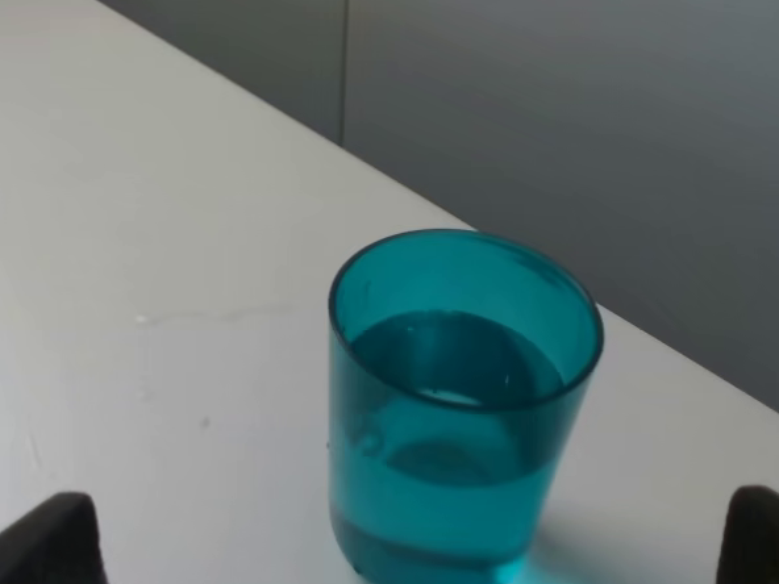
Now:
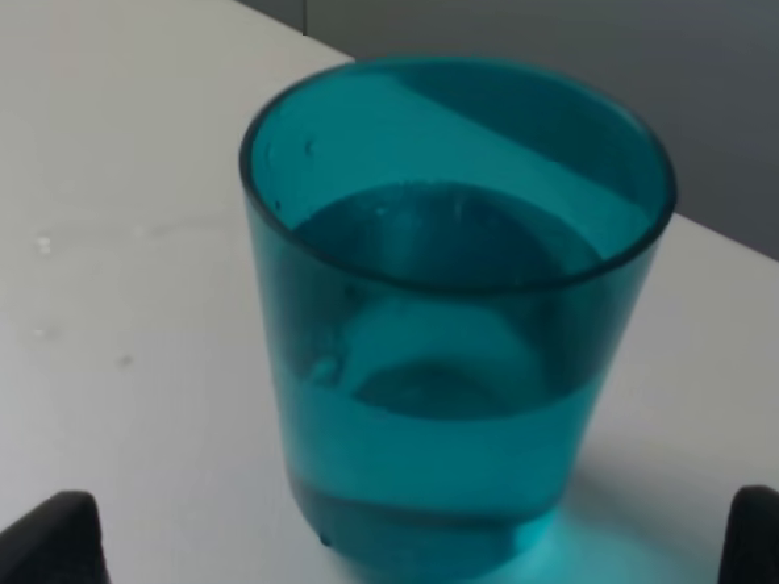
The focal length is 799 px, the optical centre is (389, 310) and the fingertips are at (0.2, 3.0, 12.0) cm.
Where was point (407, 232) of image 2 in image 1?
[430, 345]
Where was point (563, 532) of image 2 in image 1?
[531, 576]
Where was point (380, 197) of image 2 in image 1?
[411, 320]
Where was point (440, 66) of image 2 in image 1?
[461, 237]
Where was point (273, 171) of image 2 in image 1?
[344, 307]
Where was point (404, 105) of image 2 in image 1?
[435, 260]
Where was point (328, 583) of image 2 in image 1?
out of view
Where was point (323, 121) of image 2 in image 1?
[379, 270]
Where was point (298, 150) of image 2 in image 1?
[360, 289]
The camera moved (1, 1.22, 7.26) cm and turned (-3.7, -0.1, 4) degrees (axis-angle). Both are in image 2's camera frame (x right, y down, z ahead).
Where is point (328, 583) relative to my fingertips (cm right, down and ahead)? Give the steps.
Match in image 1: out of view, so can't triangulate
Estimated depth ~ 18.9 cm
Right of the camera = (x - centre x) * depth / focal length = (328 - 389) * 18.9 / 799 = -1.4 cm
Down from the camera = (y - centre y) * depth / focal length = (583 - 310) * 18.9 / 799 = 6.5 cm
Offset = (right, down, depth) - fingertips = (-1.4, 6.5, 18.9) - (0.2, 3.0, 12.0) = (-1.6, 3.5, 6.9) cm
Between the fingers? no
